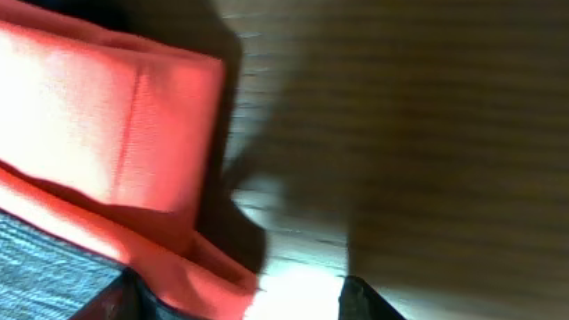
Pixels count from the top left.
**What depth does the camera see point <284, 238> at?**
Approximately 4.1 inches

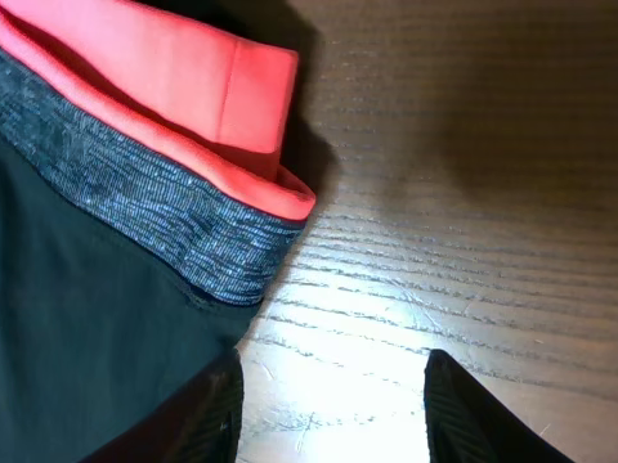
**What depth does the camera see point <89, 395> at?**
Approximately 7.6 inches

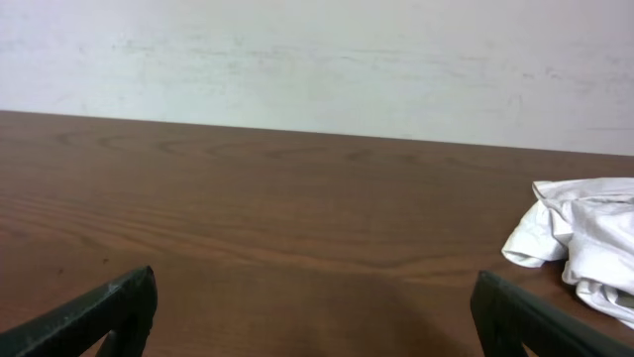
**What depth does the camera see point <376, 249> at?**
Approximately 13.7 inches

